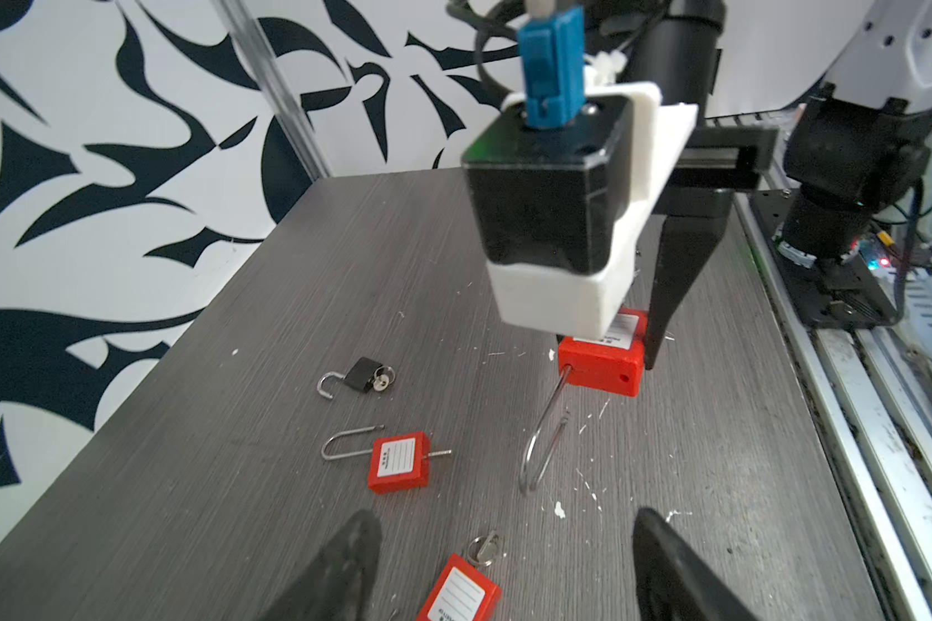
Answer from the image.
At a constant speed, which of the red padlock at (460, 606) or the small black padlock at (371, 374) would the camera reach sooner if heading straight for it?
the red padlock
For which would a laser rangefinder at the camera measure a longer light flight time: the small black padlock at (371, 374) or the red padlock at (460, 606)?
the small black padlock
